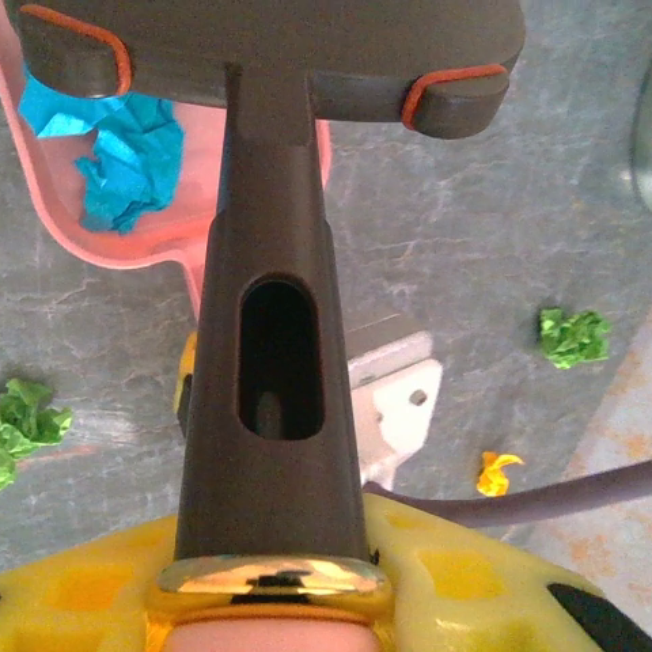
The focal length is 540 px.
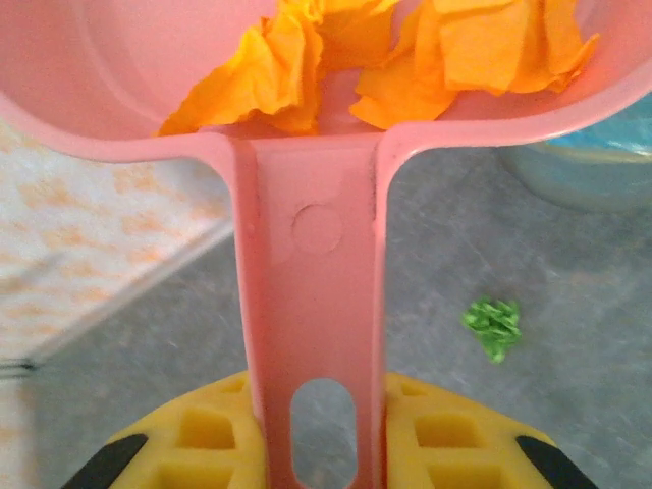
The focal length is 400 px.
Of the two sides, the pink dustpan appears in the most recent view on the left.
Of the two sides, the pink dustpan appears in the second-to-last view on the left.
